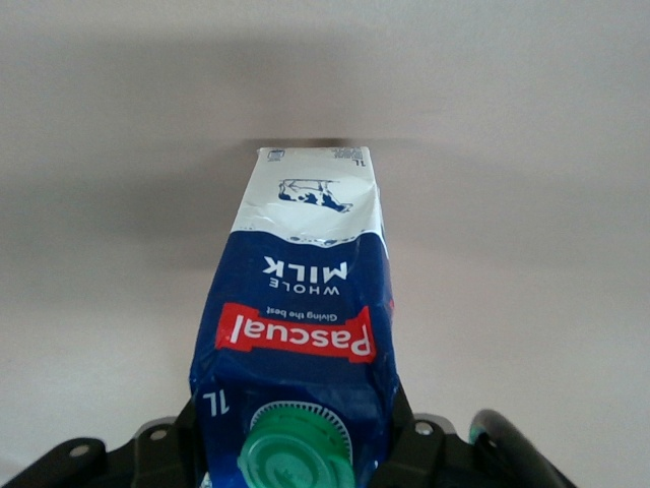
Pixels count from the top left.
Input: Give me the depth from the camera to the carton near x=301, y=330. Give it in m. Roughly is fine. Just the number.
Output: 0.13
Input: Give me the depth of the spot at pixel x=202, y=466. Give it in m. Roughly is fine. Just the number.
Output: 0.12
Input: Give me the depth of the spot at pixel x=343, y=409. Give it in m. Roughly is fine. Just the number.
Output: 0.11
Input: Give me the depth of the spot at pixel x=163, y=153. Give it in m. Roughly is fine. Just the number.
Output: 0.31
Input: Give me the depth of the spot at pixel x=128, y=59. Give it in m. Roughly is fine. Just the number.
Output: 0.28
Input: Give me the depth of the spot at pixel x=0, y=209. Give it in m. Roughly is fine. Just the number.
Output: 0.34
